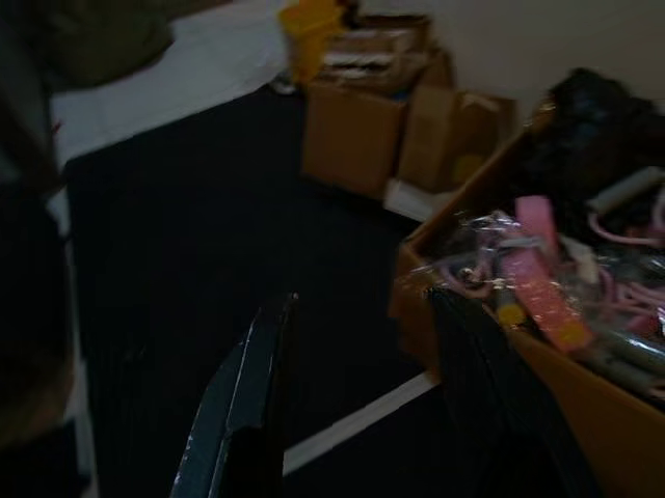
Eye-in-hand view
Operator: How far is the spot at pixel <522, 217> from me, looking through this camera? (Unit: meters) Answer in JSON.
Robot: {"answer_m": 0.606}
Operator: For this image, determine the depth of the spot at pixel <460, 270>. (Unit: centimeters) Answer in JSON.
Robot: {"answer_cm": 57.0}
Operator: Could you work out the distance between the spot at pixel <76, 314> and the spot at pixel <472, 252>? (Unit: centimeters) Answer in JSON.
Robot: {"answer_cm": 98.4}
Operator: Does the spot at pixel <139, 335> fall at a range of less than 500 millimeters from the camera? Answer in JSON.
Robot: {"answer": false}
